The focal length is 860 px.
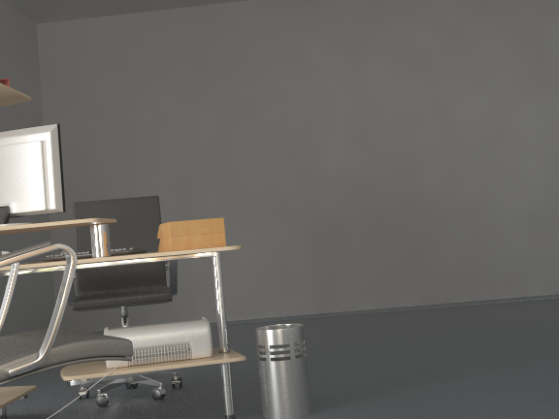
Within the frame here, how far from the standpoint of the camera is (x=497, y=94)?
7.84 metres

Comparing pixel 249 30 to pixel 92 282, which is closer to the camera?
pixel 92 282

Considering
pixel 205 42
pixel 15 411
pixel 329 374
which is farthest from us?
pixel 205 42

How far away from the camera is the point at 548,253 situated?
7.78 metres

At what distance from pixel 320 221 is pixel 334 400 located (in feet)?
13.2

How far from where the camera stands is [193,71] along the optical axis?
8.01m

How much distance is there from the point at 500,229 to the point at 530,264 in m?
0.40

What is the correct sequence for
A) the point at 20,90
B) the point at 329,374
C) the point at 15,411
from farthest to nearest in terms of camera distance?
the point at 20,90 → the point at 329,374 → the point at 15,411

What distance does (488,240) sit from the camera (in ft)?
25.6

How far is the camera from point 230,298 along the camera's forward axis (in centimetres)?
793

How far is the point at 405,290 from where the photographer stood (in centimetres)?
784

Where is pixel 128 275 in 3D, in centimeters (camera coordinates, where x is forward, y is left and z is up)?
(472, 83, -36)

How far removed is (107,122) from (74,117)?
322mm

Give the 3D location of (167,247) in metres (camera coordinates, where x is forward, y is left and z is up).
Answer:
(3.49, 0.45, -0.15)

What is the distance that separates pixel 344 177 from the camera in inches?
311

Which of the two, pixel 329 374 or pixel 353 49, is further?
pixel 353 49

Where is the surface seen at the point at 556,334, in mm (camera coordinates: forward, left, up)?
(5462, -1717, -769)

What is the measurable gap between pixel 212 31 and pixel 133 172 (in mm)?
1516

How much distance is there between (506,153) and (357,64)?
5.14ft

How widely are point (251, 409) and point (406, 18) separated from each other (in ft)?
16.4

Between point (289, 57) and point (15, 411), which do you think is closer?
point (15, 411)

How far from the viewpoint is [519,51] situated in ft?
25.7

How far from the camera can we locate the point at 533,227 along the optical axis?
25.6 ft
